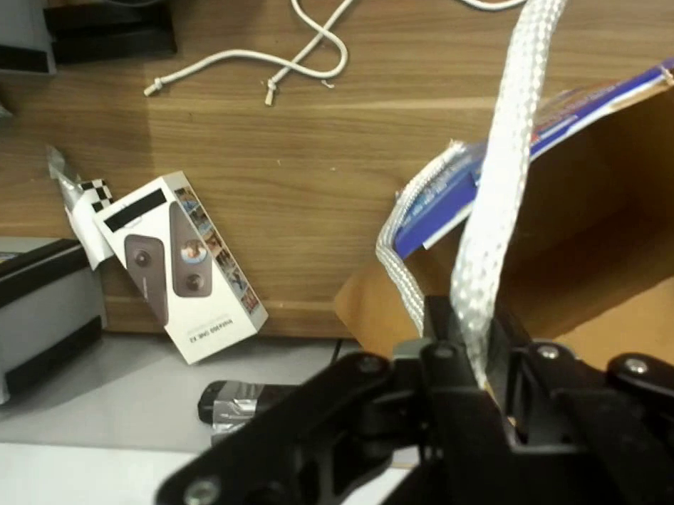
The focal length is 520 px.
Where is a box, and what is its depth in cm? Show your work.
Location: (159, 230)
Opposite edges: (134, 190), (228, 345)
Span in pixels = √((228 - 134)² + (345 - 190)²) = 181 px
Actual span ≈ 22.6 cm
Depth = focal length × actual span / span in pixels = 520 × 22.6 / 181 = 64.9 cm
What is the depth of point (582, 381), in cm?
11.6
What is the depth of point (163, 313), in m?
0.680
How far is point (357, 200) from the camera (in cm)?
68.4
